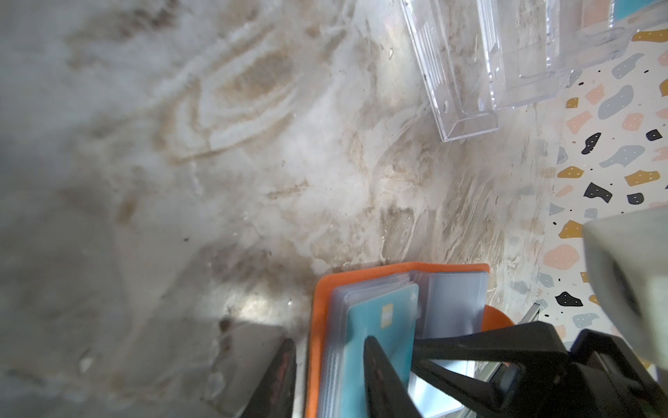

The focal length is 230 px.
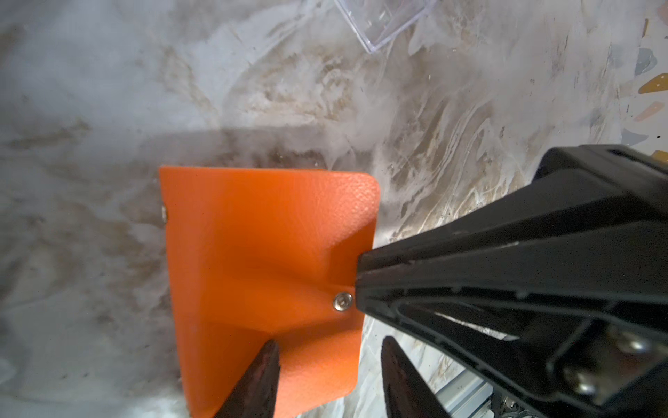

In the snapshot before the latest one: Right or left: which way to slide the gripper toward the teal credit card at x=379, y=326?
right
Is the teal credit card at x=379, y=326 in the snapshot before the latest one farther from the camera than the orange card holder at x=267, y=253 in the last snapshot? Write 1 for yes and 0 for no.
1
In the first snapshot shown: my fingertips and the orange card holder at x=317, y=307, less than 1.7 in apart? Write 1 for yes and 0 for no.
1
